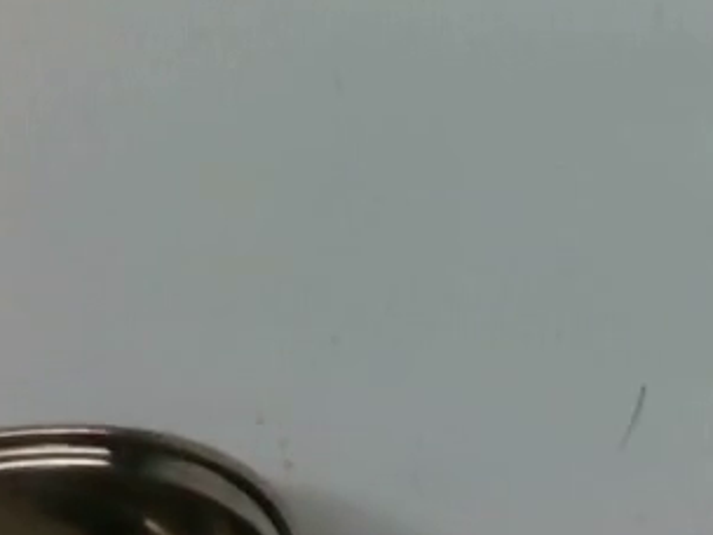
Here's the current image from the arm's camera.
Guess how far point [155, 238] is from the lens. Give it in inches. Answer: That's 21.2 inches.
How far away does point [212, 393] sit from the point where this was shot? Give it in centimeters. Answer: It's about 56.3 centimeters away.
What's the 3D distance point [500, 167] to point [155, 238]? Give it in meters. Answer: Best guess: 0.147 meters.
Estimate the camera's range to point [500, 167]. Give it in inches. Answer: 18.1 inches, roughly.
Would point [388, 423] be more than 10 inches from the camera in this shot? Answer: yes
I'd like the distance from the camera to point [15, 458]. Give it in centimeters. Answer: Point [15, 458] sits about 49.3 centimeters away.
